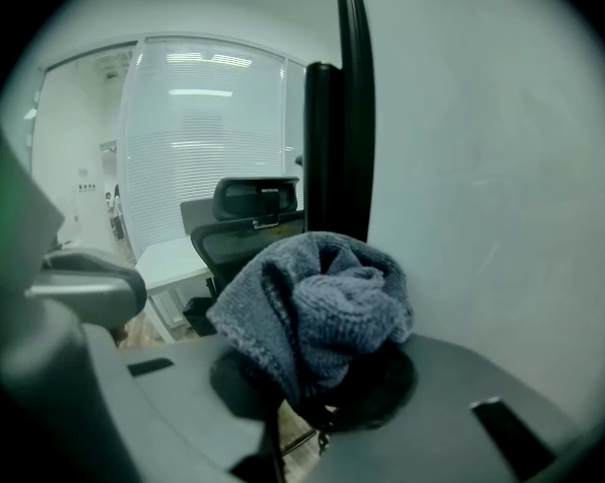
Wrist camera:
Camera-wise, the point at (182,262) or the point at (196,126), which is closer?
the point at (182,262)
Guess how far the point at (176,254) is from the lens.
79.8 centimeters
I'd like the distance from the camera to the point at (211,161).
100.1 centimeters
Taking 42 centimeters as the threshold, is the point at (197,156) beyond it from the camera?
yes
